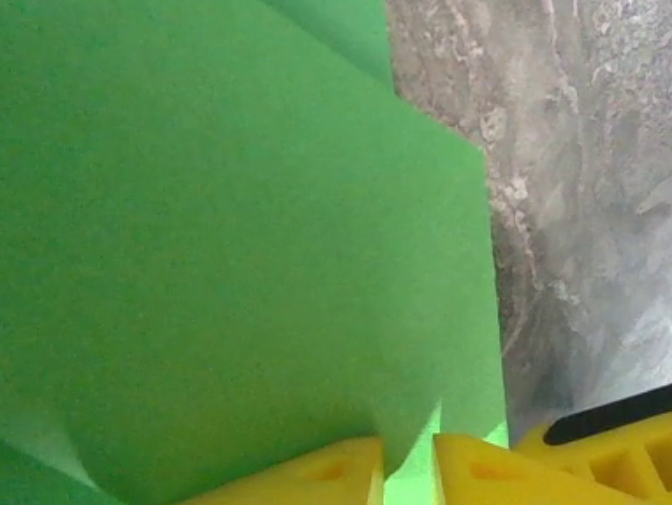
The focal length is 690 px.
Which has the lower depth value, the green paper located at (139, 143) or the spot at (445, 81)?
Answer: the green paper located at (139, 143)
depth from camera for the spot at (481, 145)
Round it.
Answer: 0.10 meters
What's the depth of the spot at (331, 435) in this frame? Round it.
Answer: 0.09 meters
